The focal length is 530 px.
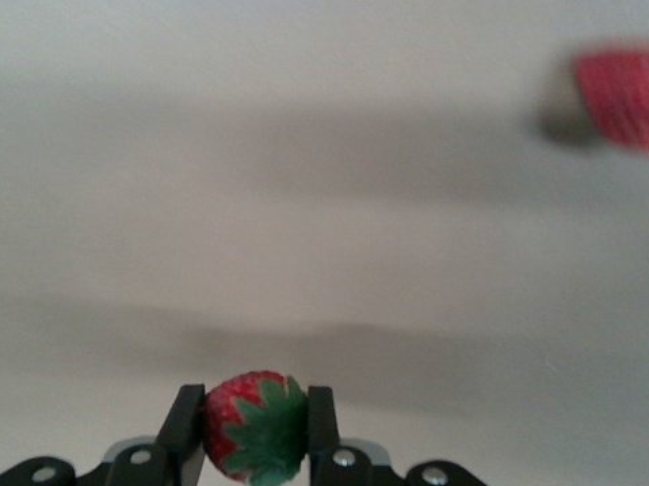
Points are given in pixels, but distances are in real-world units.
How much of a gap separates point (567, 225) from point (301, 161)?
3.81 inches

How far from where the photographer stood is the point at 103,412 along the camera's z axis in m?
0.222

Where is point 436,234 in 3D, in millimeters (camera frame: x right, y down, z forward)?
(40, -3, 192)

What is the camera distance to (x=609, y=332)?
204 millimetres

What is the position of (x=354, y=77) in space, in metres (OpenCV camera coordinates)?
(0.010, -0.055, 0.173)

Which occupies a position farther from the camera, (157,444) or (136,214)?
(136,214)

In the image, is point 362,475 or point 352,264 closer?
point 362,475

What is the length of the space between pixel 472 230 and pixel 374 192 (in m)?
0.038

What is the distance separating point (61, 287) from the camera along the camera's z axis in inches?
7.92

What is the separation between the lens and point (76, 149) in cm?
18.2

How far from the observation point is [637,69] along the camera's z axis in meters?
0.156

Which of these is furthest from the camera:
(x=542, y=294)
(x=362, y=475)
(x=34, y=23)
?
(x=542, y=294)

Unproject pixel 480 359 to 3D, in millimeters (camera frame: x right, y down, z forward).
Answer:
(60, 45, 209)

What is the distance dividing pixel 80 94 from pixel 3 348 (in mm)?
114

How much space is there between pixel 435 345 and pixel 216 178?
0.346 ft

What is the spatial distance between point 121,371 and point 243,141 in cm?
11.0

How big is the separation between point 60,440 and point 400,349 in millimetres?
155

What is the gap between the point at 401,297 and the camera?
200mm

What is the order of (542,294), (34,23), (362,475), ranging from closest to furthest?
(362,475)
(34,23)
(542,294)

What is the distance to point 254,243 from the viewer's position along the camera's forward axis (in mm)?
194

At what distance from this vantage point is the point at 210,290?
20.1 centimetres

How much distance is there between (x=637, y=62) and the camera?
0.514 ft

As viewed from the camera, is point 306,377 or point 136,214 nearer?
point 136,214
